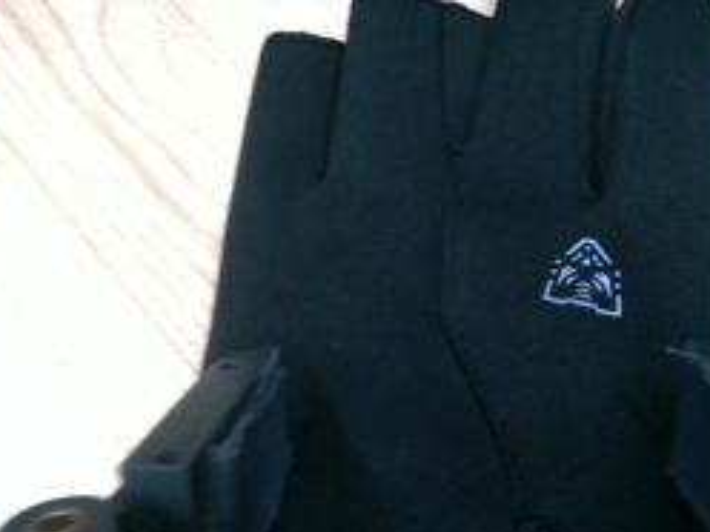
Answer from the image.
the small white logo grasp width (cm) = 1.1
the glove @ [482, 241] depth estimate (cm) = 10.4
